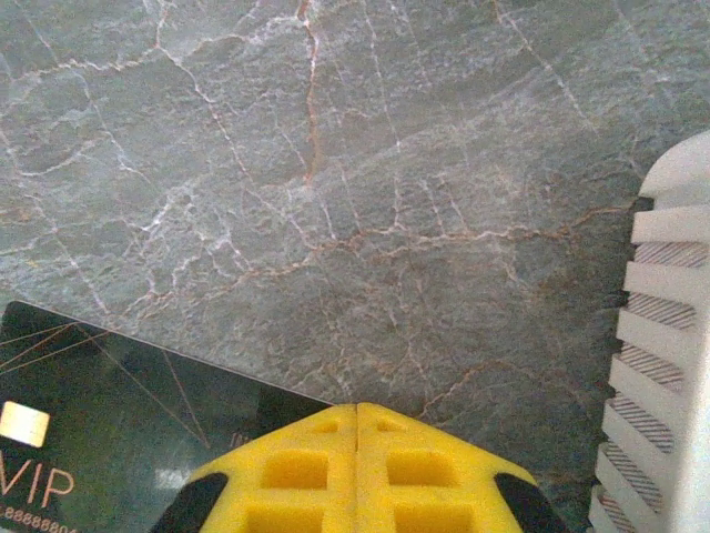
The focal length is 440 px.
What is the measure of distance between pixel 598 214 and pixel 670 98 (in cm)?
2.7

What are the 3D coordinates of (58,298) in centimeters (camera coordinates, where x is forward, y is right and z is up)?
(9.8, -6.8, -0.8)

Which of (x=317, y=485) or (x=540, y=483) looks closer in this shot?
(x=317, y=485)

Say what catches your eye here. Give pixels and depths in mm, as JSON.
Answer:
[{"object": "card", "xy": [100, 400], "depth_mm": 98}]

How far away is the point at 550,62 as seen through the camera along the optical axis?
88 mm

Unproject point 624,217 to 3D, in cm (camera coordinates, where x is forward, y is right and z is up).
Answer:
(8.9, 5.5, 0.9)

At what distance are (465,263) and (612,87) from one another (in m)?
0.047

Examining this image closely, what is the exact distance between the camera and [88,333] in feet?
0.319

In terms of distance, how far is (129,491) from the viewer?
0.100 m

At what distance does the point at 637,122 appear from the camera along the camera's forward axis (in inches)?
3.46

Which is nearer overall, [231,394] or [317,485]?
[317,485]

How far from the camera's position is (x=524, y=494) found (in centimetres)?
5.9

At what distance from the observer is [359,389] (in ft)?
0.312

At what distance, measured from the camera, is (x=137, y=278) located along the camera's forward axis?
0.096 m

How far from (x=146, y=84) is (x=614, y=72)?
98mm

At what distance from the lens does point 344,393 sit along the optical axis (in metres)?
0.095

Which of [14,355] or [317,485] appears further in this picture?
[14,355]

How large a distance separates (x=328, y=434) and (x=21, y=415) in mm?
77
